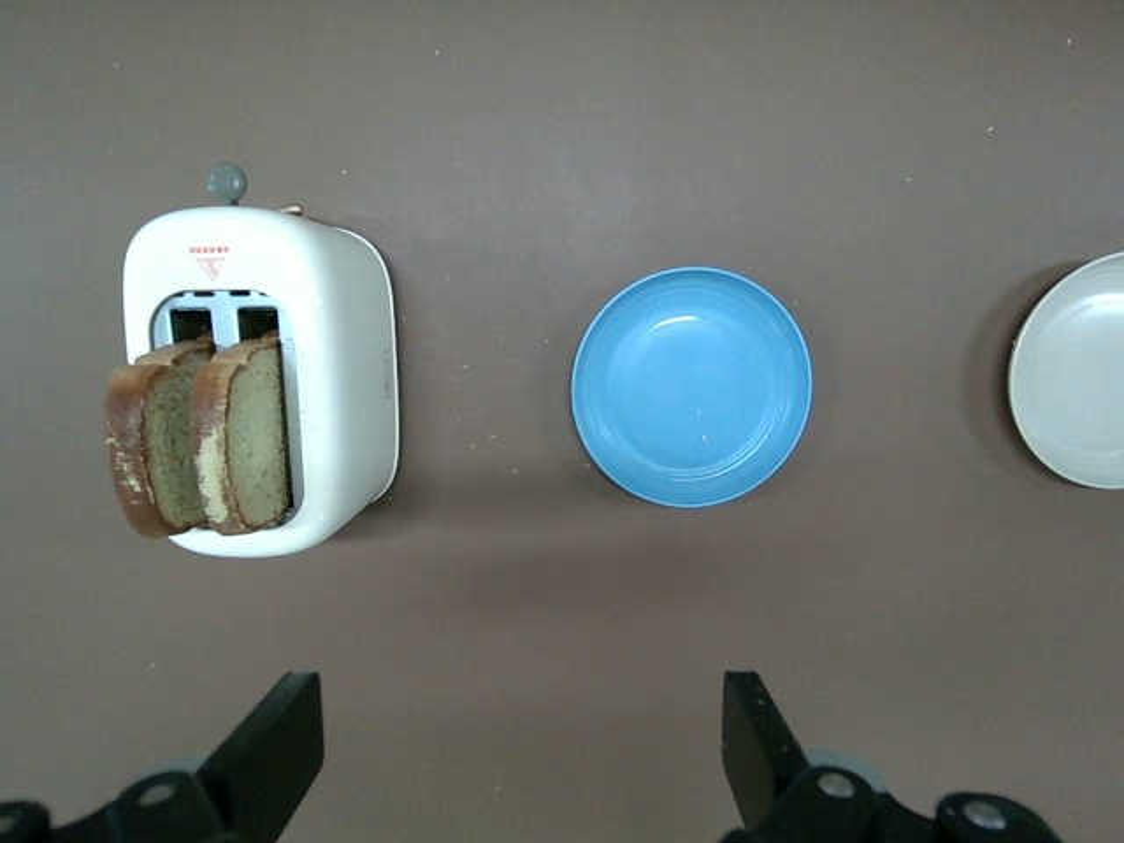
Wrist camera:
Which one is more in the foreground, the tan bread slice located at <150, 390> or the blue plate located at <692, 367>?
tan bread slice
What's the actual width across the blue plate located at <692, 367> (inches)? Number only.
7.8
